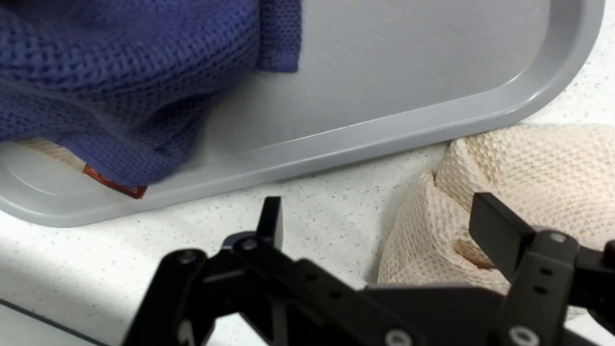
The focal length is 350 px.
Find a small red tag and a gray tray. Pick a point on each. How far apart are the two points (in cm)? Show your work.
Small red tag: pixel (135, 192), depth: about 24.9 cm
Gray tray: pixel (428, 71), depth: about 22.0 cm
Gap in the image plane: about 21.3 cm
Depth gap = 24.9 - 22.0 = 2.9 cm
Total distance = sqrt(gap in the image plane^2 + depth gap^2) = sqrt(21.3^2 + 2.9^2) = 21.5 cm
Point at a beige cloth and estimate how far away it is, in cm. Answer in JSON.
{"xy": [543, 165], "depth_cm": 22.8}
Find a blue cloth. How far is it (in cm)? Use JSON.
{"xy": [120, 66], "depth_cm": 13.4}
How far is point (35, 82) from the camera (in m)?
0.121
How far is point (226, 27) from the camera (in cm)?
16.4
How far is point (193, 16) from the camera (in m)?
0.167
